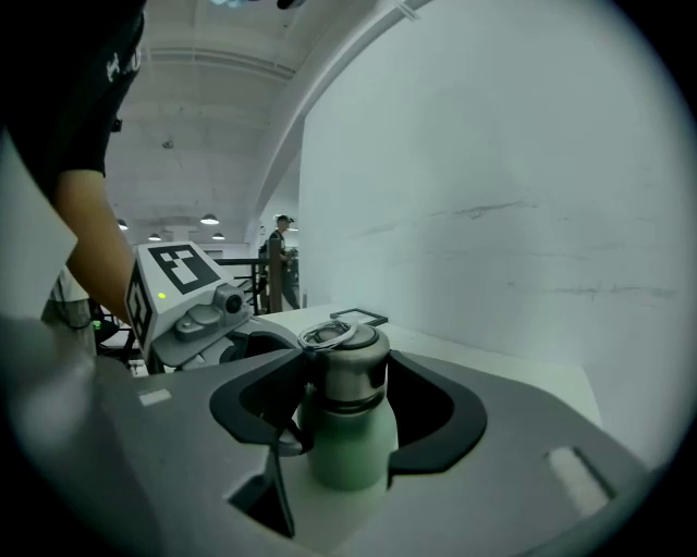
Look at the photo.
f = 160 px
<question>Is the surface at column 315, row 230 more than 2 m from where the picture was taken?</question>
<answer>no</answer>
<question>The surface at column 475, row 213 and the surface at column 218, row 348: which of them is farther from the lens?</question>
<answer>the surface at column 475, row 213</answer>
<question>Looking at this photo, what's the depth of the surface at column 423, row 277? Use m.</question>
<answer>0.385 m</answer>
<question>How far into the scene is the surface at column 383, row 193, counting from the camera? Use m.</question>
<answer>0.465 m</answer>
